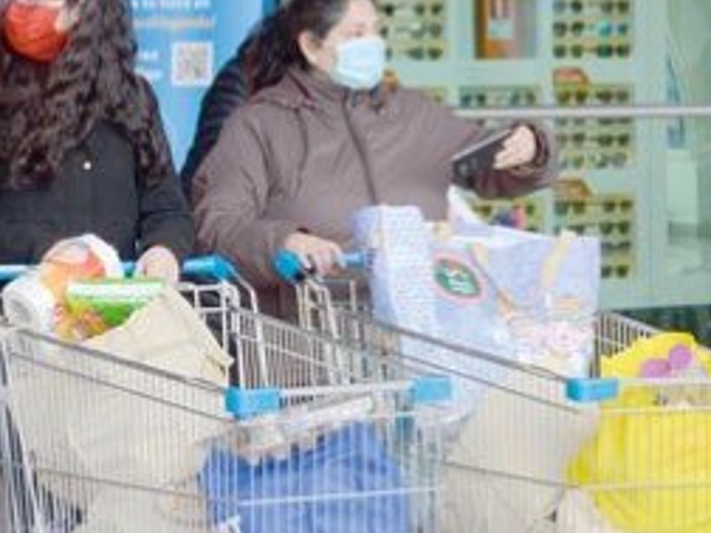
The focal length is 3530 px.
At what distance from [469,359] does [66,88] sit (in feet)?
3.70

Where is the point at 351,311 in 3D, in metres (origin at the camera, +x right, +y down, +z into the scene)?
(-0.01, 0.09, 7.29)

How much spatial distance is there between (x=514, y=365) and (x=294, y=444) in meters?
0.48

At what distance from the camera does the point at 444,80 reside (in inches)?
532

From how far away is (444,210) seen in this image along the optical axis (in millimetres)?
7824

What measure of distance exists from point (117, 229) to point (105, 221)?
4 centimetres

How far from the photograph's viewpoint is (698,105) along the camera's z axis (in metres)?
13.3

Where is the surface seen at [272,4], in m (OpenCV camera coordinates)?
(-0.32, -1.00, 13.51)

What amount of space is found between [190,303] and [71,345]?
89 cm

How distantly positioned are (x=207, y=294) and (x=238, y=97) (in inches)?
74.8

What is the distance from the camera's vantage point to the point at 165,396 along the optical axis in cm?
671

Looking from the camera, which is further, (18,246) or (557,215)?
(557,215)

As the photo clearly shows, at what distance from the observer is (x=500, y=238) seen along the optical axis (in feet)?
23.8

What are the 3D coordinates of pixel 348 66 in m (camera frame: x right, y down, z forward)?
(-0.02, -0.44, 7.69)

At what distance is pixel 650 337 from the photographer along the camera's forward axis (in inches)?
289

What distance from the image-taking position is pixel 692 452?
270 inches

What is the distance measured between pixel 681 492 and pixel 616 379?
0.26 m

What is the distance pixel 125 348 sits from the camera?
6818mm

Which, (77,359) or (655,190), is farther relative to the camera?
(655,190)

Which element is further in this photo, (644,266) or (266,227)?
(644,266)

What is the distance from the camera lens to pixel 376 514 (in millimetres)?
6718
